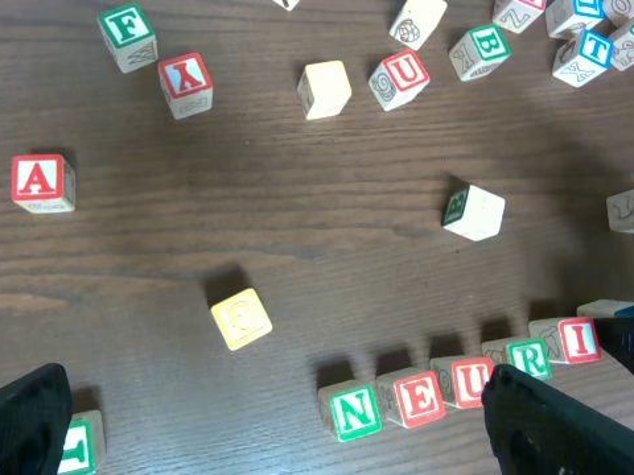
When shrinking the frame from the right edge only, which survives the crop longest, the pale cube at pixel (477, 206) or the yellow-faced cube at pixel (242, 321)?
(A) the yellow-faced cube
(B) the pale cube
=> A
Tapping the yellow-faced cube at pixel (242, 321) on its left side as the camera sees it: will that move the yellow-faced cube at pixel (242, 321) away from the pale cube at pixel (477, 206)?
(A) no
(B) yes
=> A
